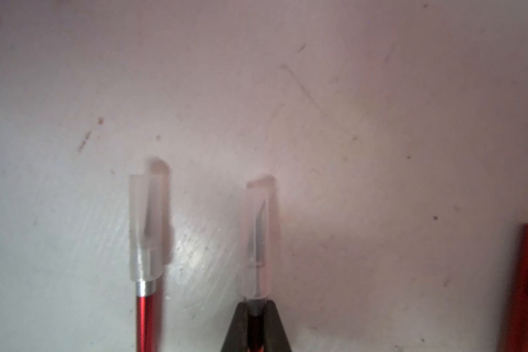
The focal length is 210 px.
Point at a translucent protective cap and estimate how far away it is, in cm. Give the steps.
Pixel: (146, 184)
Edge pixels: (146, 174), (146, 281)
Apparent span = 281 - 174 = 107 px
Physical span ≈ 4.4 cm
Depth = focal length × physical span / apparent span = 210 × 4.4 / 107 = 8.6 cm
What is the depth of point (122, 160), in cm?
9.0
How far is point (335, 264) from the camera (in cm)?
9.4
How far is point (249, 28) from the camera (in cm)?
8.4
